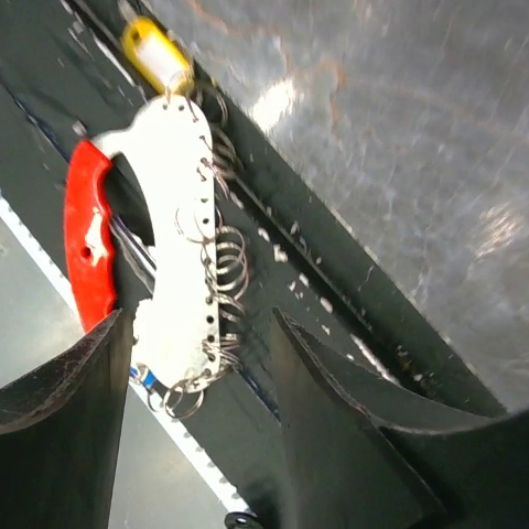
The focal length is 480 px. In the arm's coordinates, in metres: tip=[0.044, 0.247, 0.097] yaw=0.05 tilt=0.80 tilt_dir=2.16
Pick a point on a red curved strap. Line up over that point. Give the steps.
Red curved strap: pixel (85, 237)
Going straight down, the gripper lands at: (287, 266)
Offset right in the image ≈ -0.109 m
Offset up in the image ≈ 0.008 m
Image right, in the arm's axes = (cos(yaw), sin(yaw)) = (cos(0.05), sin(0.05)) = (0.999, 0.050)
Image up, in the arm's axes = (-sin(yaw), cos(yaw)) = (-0.050, 0.999)
Move = offset right × image right + offset up × image up = -0.109 × (0.999, 0.050) + 0.008 × (-0.050, 0.999) = (-0.109, 0.003) m
Target = tip + move = (0.044, 0.247) + (-0.109, 0.003) = (-0.065, 0.250) m
Length of the move = √((-0.109)² + 0.003²) = 0.109 m
Lined up already (within 0.02 m)? 0.109 ≥ 0.02, so no
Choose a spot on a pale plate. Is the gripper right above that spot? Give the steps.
Pale plate: pixel (182, 243)
Going straight down, the gripper lands at: (287, 266)
Offset right in the image ≈ -0.053 m
Offset up in the image ≈ 0.009 m
Image right, in the arm's axes = (cos(yaw), sin(yaw)) = (cos(0.05), sin(0.05)) = (0.999, 0.050)
Image up, in the arm's axes = (-sin(yaw), cos(yaw)) = (-0.050, 0.999)
Move = offset right × image right + offset up × image up = -0.053 × (0.999, 0.050) + 0.009 × (-0.050, 0.999) = (-0.053, 0.006) m
Target = tip + move = (0.044, 0.247) + (-0.053, 0.006) = (-0.009, 0.253) m
Length of the move = √((-0.053)² + 0.006²) = 0.053 m
Lined up (within 0.02 m)? 0.053 ≥ 0.02, so no
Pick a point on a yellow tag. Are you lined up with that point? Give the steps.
Yellow tag: pixel (157, 56)
Going straight down, the gripper lands at: (287, 266)
Offset right in the image ≈ -0.073 m
Offset up in the image ≈ 0.101 m
Image right, in the arm's axes = (cos(yaw), sin(yaw)) = (cos(0.05), sin(0.05)) = (0.999, 0.050)
Image up, in the arm's axes = (-sin(yaw), cos(yaw)) = (-0.050, 0.999)
Move = offset right × image right + offset up × image up = -0.073 × (0.999, 0.050) + 0.101 × (-0.050, 0.999) = (-0.078, 0.097) m
Target = tip + move = (0.044, 0.247) + (-0.078, 0.097) = (-0.034, 0.344) m
Length of the move = √((-0.078)² + 0.097²) = 0.124 m
Lined up (within 0.02 m)? 0.124 ≥ 0.02, so no
